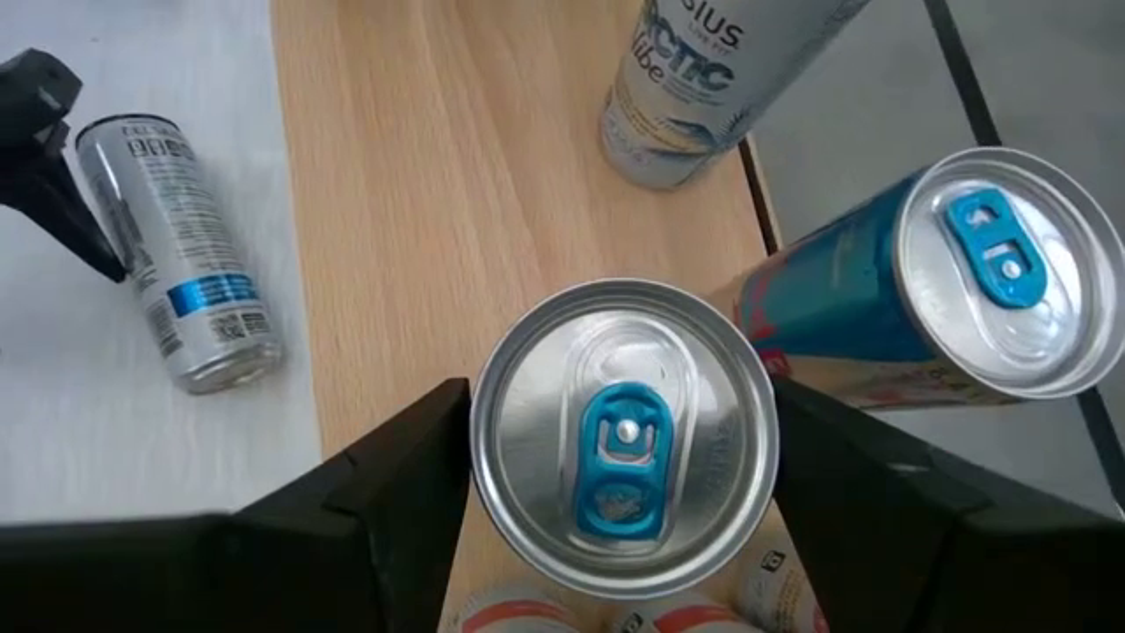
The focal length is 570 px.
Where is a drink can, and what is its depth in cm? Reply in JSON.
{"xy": [623, 428], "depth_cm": 9.5}
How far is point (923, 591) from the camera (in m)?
0.064
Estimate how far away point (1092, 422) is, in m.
1.302
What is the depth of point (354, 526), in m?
0.056
